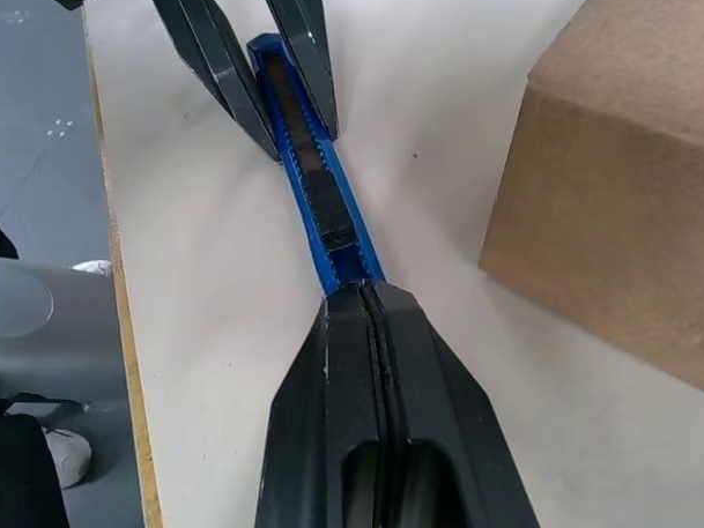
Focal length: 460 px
Pixel [575, 192] has a depth from the camera of 7.1cm.
Looking through the camera, pixel [524, 357] is about 10.0cm away.
In the real scene, pixel [354, 175] and pixel [395, 245] are separated by 2.6cm, point to point.
The vector from pixel [564, 438] to pixel [575, 192] has a length of 5.1cm.
From the viewpoint of this photo, pixel [354, 175] is 12.9cm away.
From the viewpoint of this photo, pixel [395, 245] is 11.6cm away.
Checking pixel [117, 285] against pixel [564, 438], the farther from the camera turns out to be pixel [117, 285].
The photo places pixel [209, 178] at a depth of 13.5cm.
